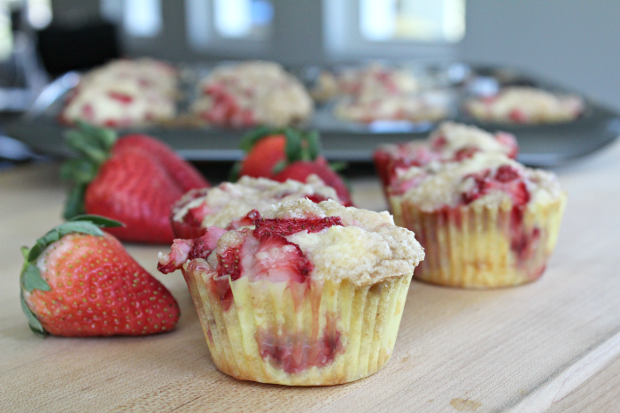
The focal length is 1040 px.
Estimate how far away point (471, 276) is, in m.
0.398
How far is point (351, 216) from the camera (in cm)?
32.4
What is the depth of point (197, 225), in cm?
37.1
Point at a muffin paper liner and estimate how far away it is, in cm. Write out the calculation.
Location: (298, 327)
Opposite edges: (201, 322), (396, 332)
Span in the image = sqrt((396 - 201)^2 + (332 - 322)^2) = 195 px
Actual span ≈ 5.8 cm
Distance = focal length * actual span / span in the image = 1040 * 5.8 / 195 = 30.9 cm
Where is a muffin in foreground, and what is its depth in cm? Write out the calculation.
Location: (302, 293)
Opposite edges: (196, 305), (410, 280)
Span in the image = sqrt((410 - 196)^2 + (305 - 280)^2) = 215 px
Actual span ≈ 6.4 cm
Distance = focal length * actual span / span in the image = 1040 * 6.4 / 215 = 31.0 cm
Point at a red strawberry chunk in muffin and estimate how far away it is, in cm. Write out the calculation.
Location: (294, 225)
Opposite edges: (254, 230), (341, 222)
Span in the image = sqrt((341 - 254)^2 + (230 - 222)^2) = 87 px
Actual span ≈ 2.6 cm
Distance = focal length * actual span / span in the image = 1040 * 2.6 / 87 = 31.1 cm
